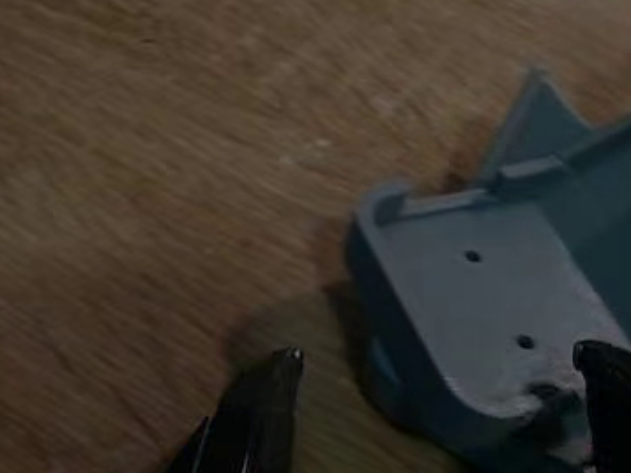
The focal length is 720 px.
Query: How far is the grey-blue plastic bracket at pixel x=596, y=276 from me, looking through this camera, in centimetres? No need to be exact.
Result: Roughly 13 cm from the viewpoint.
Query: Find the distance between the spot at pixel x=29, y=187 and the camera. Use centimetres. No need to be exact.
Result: 13 cm, roughly.
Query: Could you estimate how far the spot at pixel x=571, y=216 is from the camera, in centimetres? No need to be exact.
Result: Maybe 14 cm.
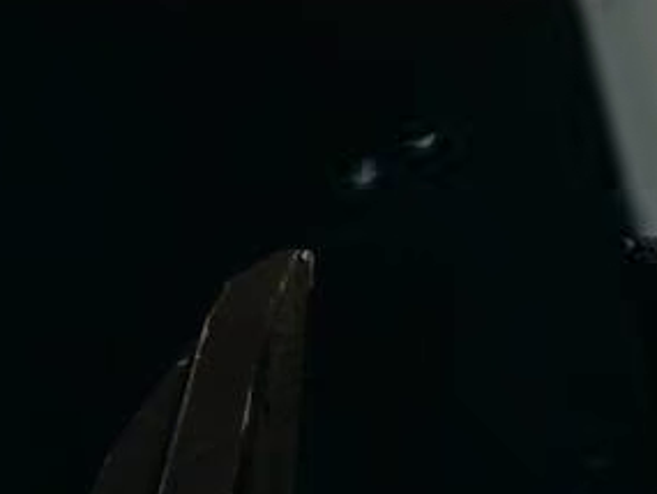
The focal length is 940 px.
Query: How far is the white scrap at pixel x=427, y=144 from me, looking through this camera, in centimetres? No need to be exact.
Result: Roughly 89 cm from the viewpoint.
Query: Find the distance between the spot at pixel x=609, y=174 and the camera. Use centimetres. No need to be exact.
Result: 86 cm, roughly.
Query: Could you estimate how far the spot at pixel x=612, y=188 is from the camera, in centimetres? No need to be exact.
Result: Maybe 85 cm.
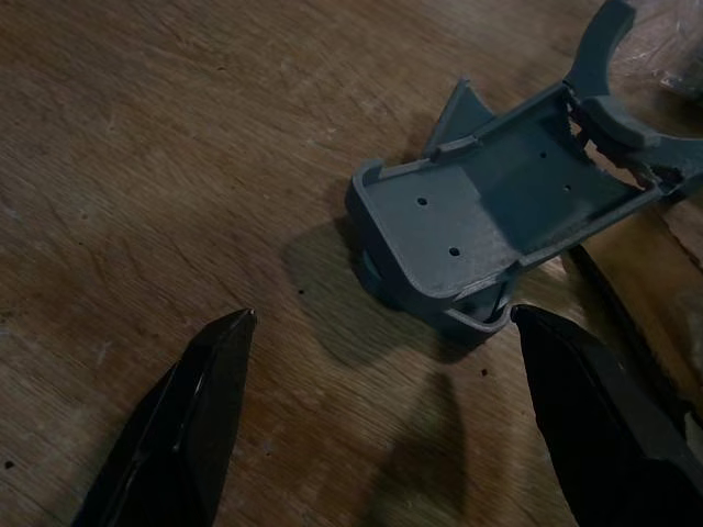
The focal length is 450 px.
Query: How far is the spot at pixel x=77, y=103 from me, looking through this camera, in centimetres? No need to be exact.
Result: Roughly 14 cm from the viewpoint.
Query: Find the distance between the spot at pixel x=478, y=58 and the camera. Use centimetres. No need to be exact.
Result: 20 cm, roughly.
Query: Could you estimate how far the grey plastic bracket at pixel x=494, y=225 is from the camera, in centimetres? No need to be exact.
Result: Maybe 13 cm.
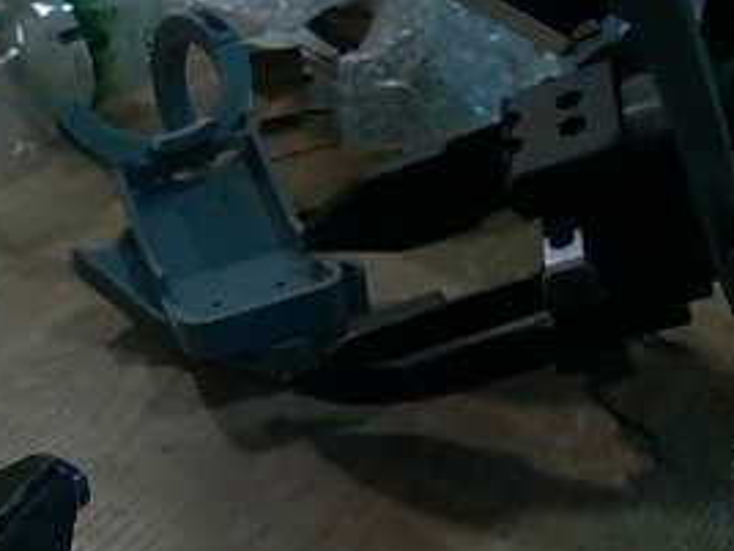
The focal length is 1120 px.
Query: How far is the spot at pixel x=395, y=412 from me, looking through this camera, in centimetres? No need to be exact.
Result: Roughly 30 cm from the viewpoint.
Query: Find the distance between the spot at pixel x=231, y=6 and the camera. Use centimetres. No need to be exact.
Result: 44 cm, roughly.
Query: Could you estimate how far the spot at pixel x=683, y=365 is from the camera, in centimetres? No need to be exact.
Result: Maybe 31 cm.
